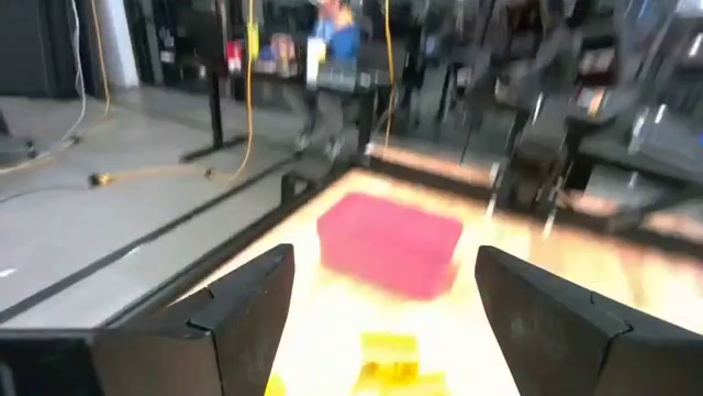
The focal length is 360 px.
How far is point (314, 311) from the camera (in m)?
0.43
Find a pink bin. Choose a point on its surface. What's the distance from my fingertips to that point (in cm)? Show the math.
Where the fingertips would meet: pixel (387, 263), depth ~ 11.0 cm
Pink bin: pixel (363, 252), depth ~ 45.7 cm
Forward = object depth - fingertip depth = 45.7 - 11.0 = 34.7 cm
Right of the fingertips ~ 0.1 cm
Down from the fingertips ~ 4.6 cm
Total distance = sqrt(forward**2 + right**2 + down**2) = sqrt(34.7**2 + 0.1**2 + 4.6**2) = 35.0 cm
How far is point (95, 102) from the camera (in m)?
3.76
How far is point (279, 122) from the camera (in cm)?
367.7
